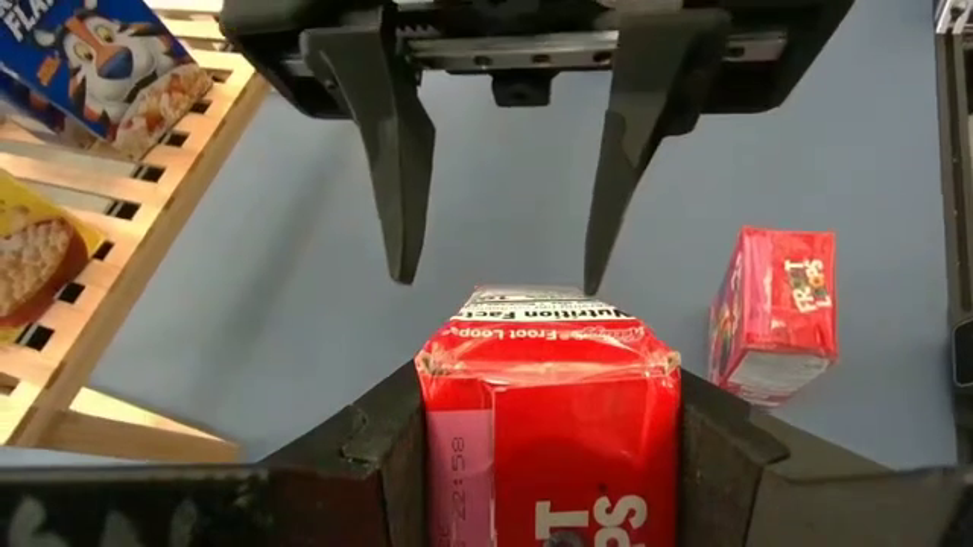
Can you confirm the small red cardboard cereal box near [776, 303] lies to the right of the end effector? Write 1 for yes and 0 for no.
1
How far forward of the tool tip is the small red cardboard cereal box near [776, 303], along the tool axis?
12.4 cm ahead.
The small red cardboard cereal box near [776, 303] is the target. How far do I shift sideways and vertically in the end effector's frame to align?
Go 12.8 cm right and 3.7 cm down.
